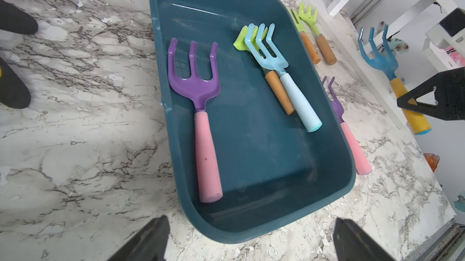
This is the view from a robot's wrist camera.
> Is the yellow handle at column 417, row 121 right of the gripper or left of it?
right
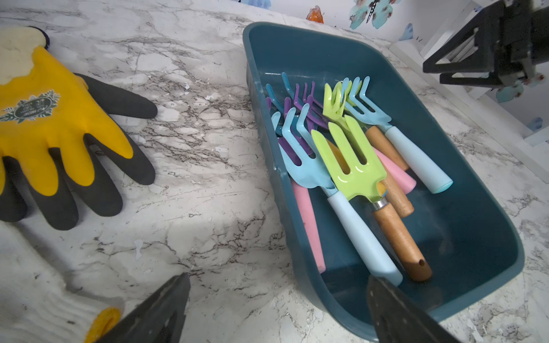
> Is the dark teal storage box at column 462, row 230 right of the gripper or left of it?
right
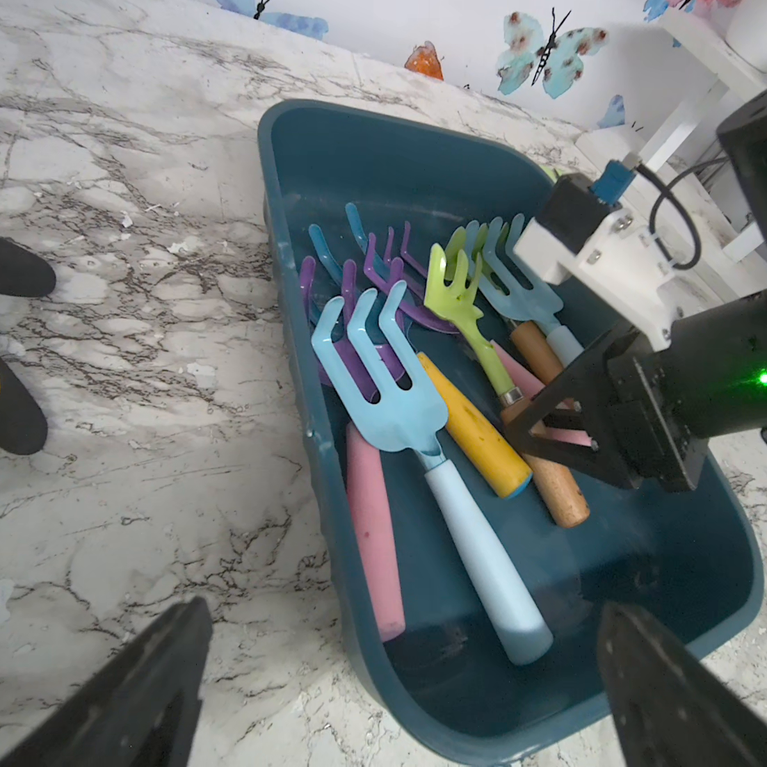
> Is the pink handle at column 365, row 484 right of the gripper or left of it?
left
